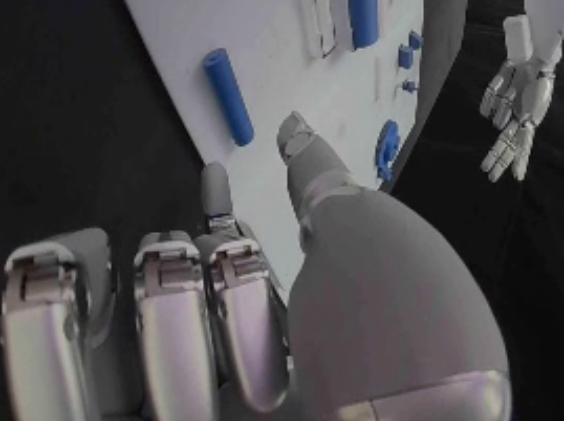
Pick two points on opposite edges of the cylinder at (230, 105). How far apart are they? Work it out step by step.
Real size ≈ 5.1 cm
Edge pixels: (211, 53), (245, 145)
Size in pixels = √((245 - 211)² + (145 - 53)²) = 98 px
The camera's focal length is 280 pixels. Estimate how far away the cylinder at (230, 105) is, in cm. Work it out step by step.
Distance from the camera = focal length · real size / size in pixels = 280 · 5.1 / 98 = 14.6 cm
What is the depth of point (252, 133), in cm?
17.6
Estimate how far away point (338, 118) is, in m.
0.284
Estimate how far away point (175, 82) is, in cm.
13.5
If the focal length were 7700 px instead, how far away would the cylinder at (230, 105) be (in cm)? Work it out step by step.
Distance from the camera = focal length · real size / size in pixels = 7700 · 5.1 / 98 = 400.7 cm
